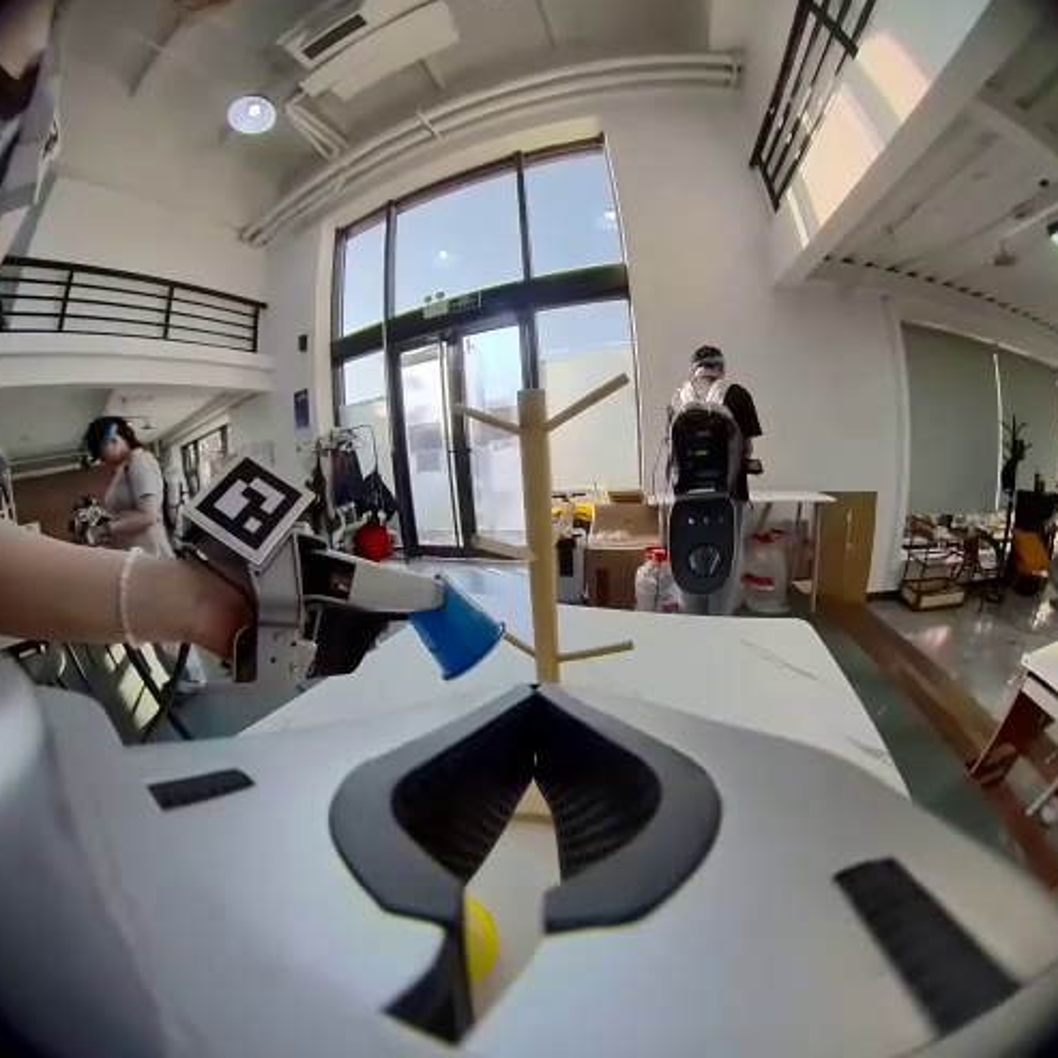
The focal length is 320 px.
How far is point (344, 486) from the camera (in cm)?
315.4
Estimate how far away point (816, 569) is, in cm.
169.8
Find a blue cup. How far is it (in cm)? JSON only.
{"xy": [456, 632], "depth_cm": 23.1}
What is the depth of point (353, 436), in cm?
316.9
